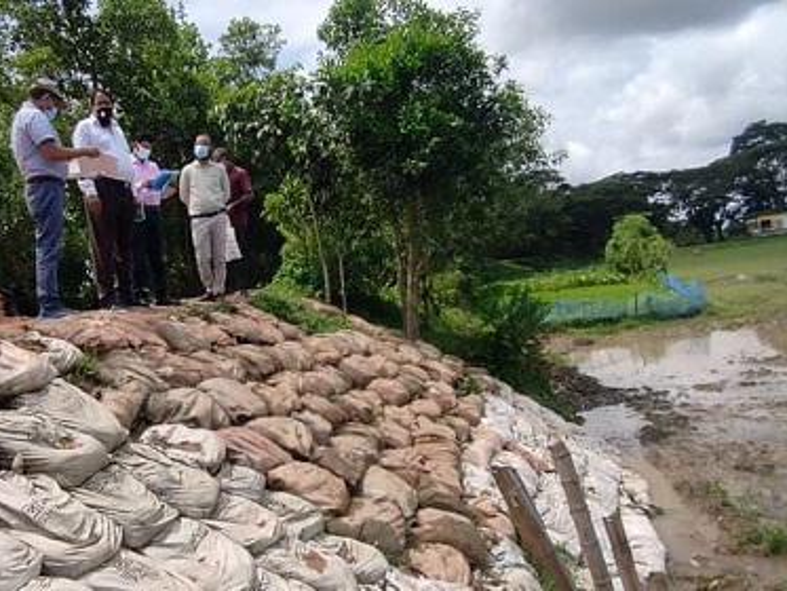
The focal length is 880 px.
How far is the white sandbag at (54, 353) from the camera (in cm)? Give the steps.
Opposite edges: (29, 331), (68, 372)
Real size ≈ 25.8 cm
Size in pixels = √((68 − 29)² + (372 − 331)²) = 57 px
Depth = focal length × real size ÷ size in pixels = 880 × 25.8 ÷ 57 = 398.3 cm
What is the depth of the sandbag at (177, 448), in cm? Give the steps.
Opposite edges: (143, 431), (226, 457)
Real size ≈ 37.8 cm
Size in pixels = √((226 − 143)² + (457 − 431)²) = 87 px
Depth = focal length × real size ÷ size in pixels = 880 × 37.8 ÷ 87 = 382.3 cm
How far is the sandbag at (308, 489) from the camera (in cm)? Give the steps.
Opposite edges: (270, 469), (347, 508)
Real size ≈ 40.2 cm
Size in pixels = √((347 − 270)² + (508 − 469)²) = 86 px
Depth = focal length × real size ÷ size in pixels = 880 × 40.2 ÷ 86 = 411.3 cm
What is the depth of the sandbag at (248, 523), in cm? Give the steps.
Opposite edges: (220, 495), (283, 536)
Real size ≈ 30.8 cm
Size in pixels = √((283 − 220)² + (536 − 495)²) = 75 px
Depth = focal length × real size ÷ size in pixels = 880 × 30.8 ÷ 75 = 361.4 cm
